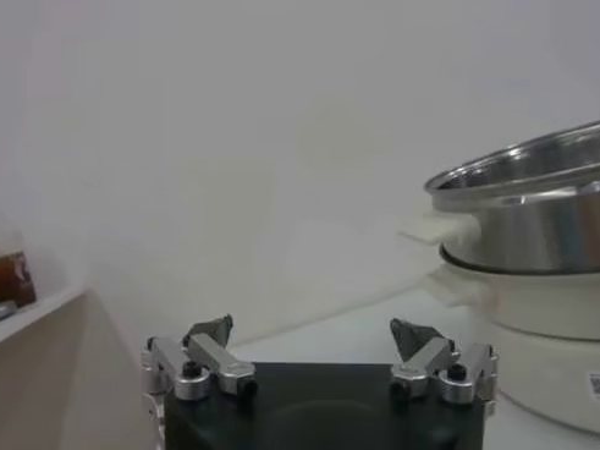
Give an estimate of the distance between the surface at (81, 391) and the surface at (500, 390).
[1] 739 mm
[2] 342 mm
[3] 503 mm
1
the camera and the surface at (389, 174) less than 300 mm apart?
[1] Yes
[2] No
2
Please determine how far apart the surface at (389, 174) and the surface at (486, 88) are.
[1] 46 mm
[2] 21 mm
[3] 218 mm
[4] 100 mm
3
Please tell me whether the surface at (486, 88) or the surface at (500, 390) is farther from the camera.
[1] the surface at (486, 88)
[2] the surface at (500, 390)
1
